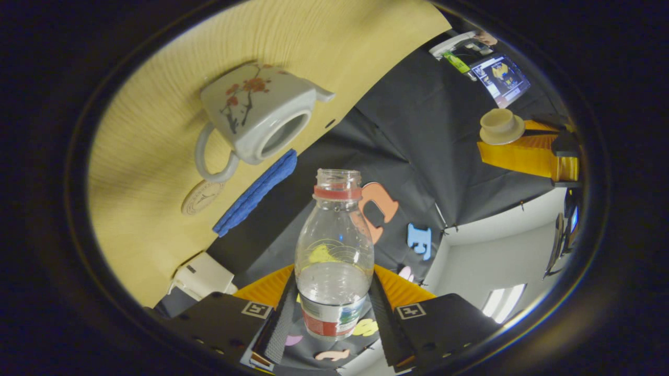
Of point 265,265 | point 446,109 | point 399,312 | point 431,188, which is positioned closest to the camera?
point 399,312

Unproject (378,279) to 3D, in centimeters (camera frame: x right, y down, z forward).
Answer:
(3.2, 7.5, 10.8)

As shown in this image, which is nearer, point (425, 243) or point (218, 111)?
point (218, 111)

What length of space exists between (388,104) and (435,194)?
877mm

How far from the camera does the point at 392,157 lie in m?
1.046

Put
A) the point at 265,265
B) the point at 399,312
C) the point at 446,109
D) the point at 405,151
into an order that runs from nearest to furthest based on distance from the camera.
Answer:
the point at 399,312 → the point at 265,265 → the point at 446,109 → the point at 405,151

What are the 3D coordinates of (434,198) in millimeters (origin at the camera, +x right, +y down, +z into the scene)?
(832, 61, 1250)

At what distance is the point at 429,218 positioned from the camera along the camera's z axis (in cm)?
127.5

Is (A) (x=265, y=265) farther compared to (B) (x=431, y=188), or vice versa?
(B) (x=431, y=188)

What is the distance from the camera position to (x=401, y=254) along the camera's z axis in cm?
101.6

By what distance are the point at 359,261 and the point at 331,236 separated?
0.027 m

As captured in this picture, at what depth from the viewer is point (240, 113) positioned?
7.4 centimetres

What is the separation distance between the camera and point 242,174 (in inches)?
13.04

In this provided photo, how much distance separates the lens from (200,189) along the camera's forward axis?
0.197 m

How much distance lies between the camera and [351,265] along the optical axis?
3.95 inches

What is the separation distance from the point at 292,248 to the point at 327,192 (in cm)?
63.3

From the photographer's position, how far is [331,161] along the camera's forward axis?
821mm

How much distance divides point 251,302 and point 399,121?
1043 millimetres

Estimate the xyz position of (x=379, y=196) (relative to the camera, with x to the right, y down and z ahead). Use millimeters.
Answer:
(252, 31, 950)

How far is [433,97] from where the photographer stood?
0.714 metres

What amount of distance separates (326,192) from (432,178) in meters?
1.232

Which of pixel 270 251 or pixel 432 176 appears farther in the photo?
pixel 432 176
